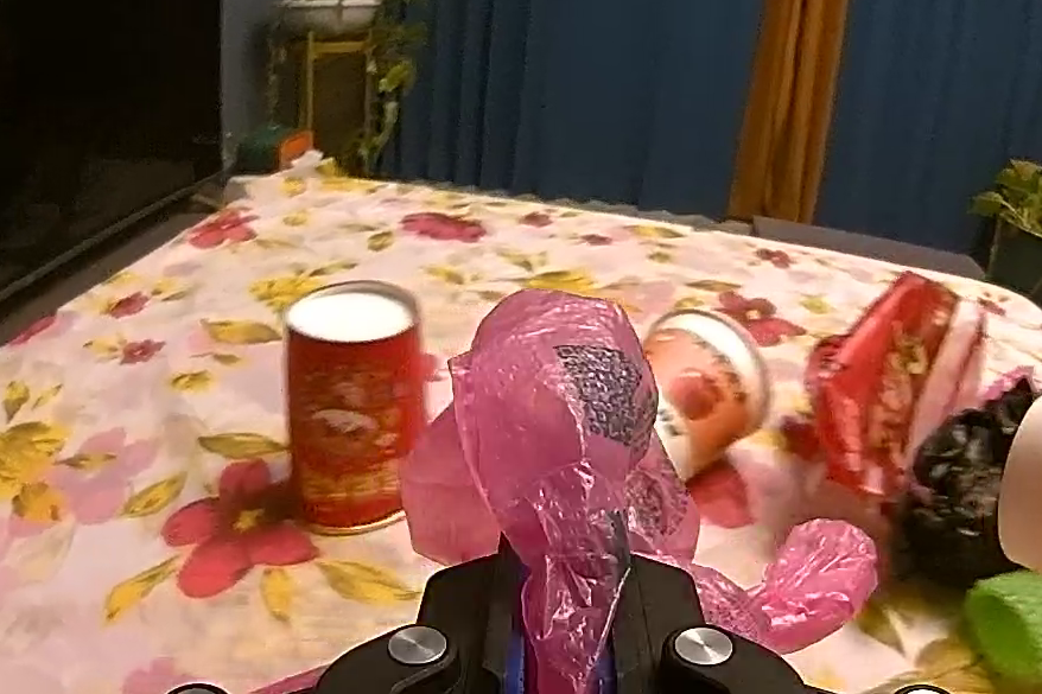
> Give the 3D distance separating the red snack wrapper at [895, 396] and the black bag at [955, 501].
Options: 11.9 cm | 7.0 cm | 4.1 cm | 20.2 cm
7.0 cm
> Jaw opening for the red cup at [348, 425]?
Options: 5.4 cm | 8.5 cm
5.4 cm
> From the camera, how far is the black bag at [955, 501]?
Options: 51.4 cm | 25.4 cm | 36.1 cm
25.4 cm
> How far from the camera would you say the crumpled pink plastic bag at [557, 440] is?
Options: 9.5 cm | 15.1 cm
9.5 cm
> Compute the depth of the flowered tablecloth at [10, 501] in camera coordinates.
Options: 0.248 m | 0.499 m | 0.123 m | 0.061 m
0.248 m
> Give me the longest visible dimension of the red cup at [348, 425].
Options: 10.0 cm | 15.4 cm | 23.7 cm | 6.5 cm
10.0 cm
